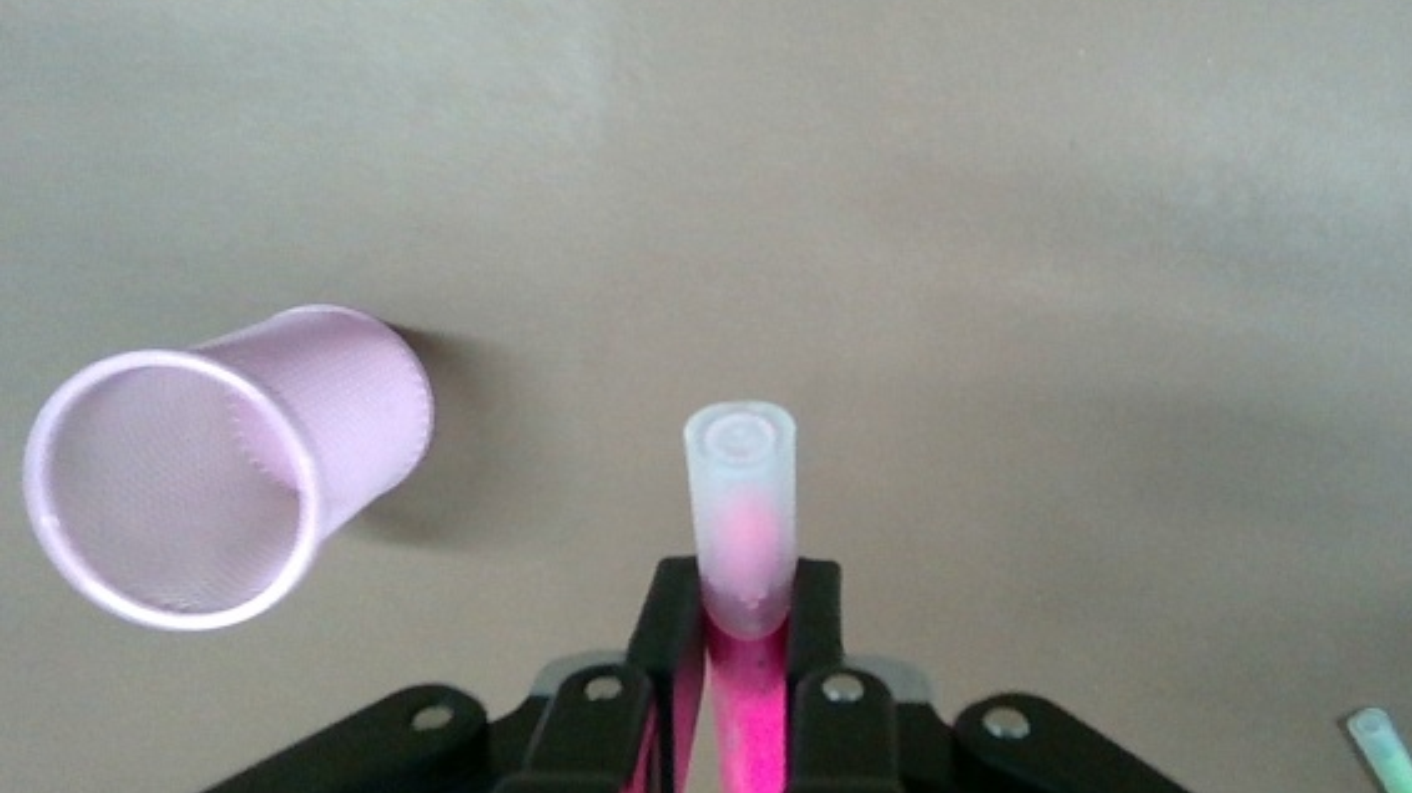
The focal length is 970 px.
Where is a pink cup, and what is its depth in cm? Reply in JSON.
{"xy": [190, 475], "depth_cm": 35.5}
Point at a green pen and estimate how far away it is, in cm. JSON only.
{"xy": [1373, 729], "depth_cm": 39.7}
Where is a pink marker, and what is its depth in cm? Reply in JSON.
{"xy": [739, 442], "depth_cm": 14.1}
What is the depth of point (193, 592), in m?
0.314
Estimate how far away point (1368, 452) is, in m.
0.382
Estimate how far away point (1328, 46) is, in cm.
35.5
